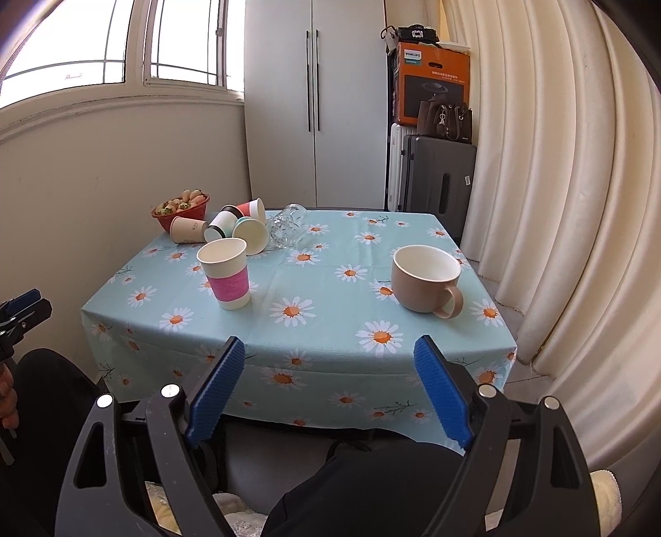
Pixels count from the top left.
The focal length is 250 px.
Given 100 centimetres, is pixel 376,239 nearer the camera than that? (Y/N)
Y

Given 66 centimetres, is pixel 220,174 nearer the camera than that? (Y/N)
N

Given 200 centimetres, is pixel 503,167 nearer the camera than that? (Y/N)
Y

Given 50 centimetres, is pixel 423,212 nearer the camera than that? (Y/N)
N

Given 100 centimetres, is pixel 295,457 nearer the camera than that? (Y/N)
Y

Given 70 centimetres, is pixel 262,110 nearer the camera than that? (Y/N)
N

